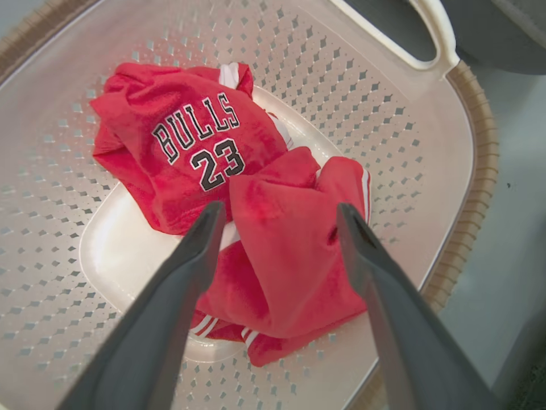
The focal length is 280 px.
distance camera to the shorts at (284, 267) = 15.5cm
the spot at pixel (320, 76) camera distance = 23.1cm
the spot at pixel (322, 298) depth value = 16.3cm
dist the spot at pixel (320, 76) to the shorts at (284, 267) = 16.5cm
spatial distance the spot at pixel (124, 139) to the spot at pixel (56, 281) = 11.4cm
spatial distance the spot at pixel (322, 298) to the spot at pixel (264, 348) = 7.1cm
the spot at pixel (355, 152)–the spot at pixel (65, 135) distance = 23.1cm
